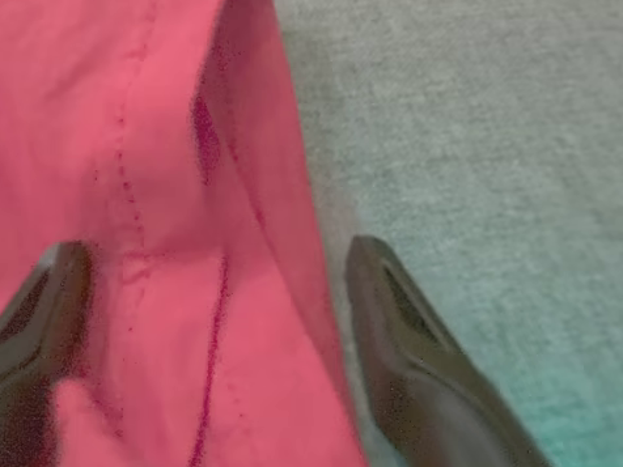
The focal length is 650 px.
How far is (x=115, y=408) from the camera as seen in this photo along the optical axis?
8.4cm

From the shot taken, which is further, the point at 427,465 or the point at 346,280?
the point at 346,280

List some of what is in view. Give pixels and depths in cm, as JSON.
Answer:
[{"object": "garment", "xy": [155, 118], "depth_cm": 9.3}]

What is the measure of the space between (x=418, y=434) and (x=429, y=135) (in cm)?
5.4

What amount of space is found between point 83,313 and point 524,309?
64 millimetres

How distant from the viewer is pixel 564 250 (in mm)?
104

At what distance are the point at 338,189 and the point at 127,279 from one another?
37mm

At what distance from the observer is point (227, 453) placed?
79 mm

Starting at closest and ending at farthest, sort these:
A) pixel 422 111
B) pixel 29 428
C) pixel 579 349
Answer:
pixel 29 428
pixel 579 349
pixel 422 111

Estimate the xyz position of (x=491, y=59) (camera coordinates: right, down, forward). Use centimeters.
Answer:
(3.3, -3.3, 12.6)

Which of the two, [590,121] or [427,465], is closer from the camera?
[427,465]

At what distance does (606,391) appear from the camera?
9.4 cm

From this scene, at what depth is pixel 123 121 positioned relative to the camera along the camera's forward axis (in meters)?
0.094

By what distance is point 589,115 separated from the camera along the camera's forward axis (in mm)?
120

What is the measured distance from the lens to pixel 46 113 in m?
0.099

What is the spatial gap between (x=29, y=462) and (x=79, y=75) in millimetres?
60

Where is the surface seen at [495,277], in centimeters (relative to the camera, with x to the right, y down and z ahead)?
(2.7, 0.6, 10.1)

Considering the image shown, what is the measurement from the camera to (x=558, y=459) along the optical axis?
3.48 inches
